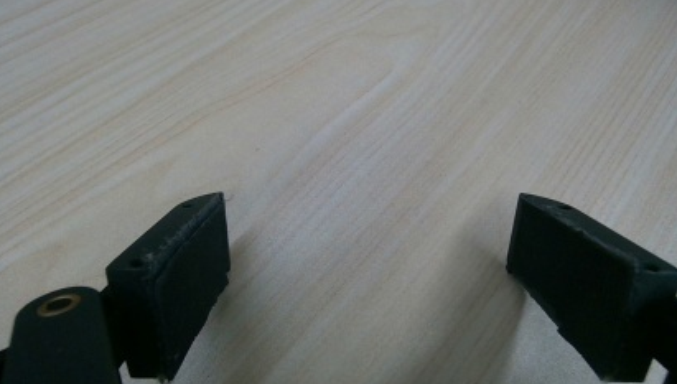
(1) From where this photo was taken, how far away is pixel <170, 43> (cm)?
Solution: 14.7 cm
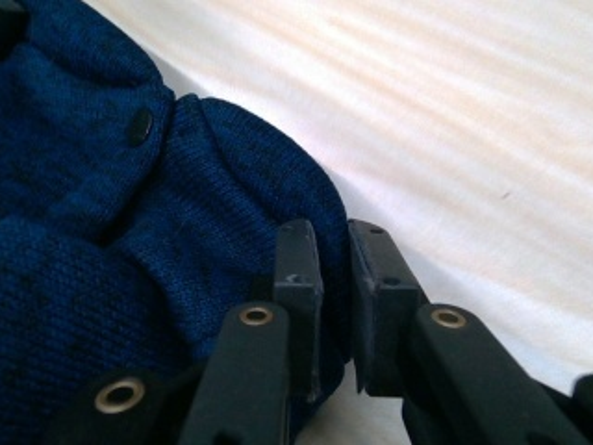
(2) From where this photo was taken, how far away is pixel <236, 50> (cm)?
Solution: 17.2 cm
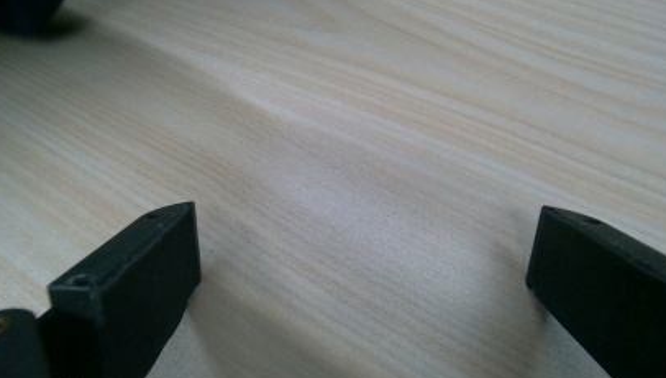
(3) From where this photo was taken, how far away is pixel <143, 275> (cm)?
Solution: 6.0 cm
